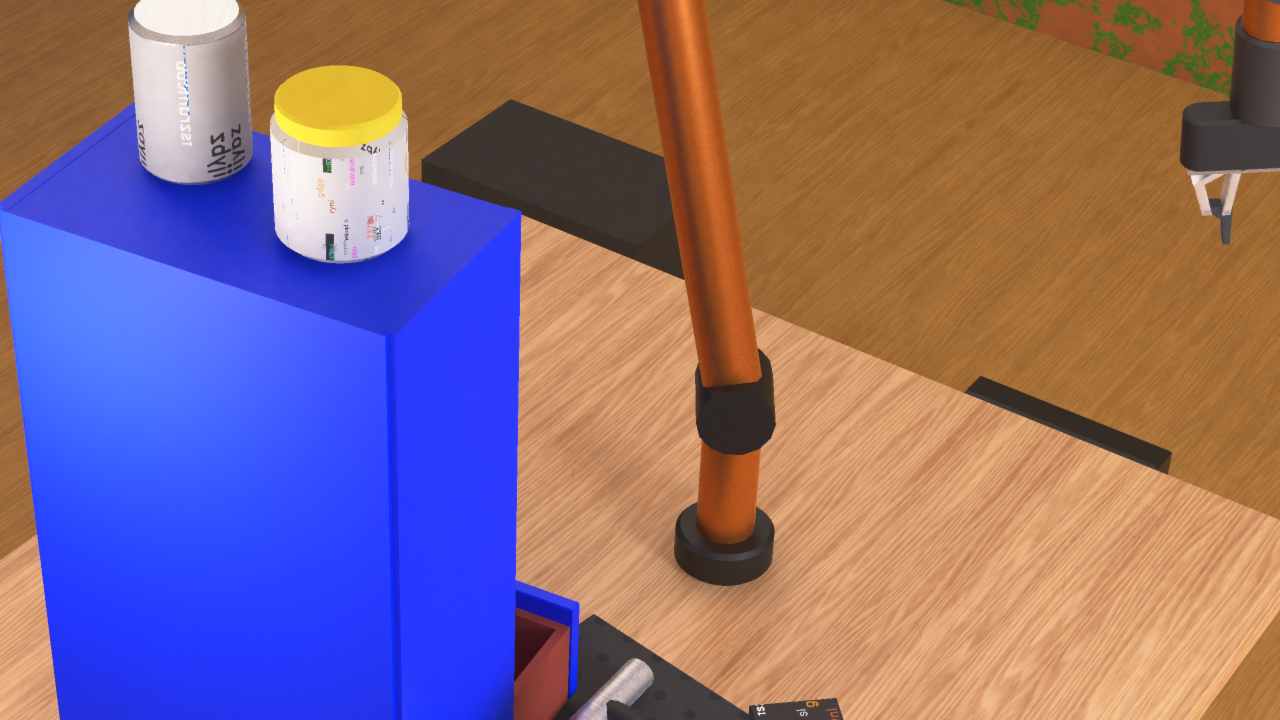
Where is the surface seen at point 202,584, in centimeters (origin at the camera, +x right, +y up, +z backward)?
(-29.6, -15.2, -177.6)

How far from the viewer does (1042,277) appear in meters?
4.372

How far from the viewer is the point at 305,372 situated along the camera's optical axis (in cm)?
162.4

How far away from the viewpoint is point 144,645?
184.0 cm

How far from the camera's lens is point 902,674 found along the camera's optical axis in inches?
85.11

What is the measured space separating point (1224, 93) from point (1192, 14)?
0.163 meters

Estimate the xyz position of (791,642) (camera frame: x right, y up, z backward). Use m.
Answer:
(0.126, -0.236, -2.188)

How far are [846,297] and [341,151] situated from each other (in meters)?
2.762

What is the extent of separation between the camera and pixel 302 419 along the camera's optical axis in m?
1.647

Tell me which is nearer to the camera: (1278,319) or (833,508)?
(833,508)

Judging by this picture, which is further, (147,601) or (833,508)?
(833,508)

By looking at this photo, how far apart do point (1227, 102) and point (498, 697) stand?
716 mm

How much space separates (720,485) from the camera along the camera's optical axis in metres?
2.200

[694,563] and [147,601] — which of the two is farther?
[694,563]

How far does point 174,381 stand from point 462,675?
312 mm

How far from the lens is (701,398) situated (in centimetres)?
214.8

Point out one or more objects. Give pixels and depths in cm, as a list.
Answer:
- can (191, 89): 166.0 cm

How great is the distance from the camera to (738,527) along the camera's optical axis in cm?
222.7
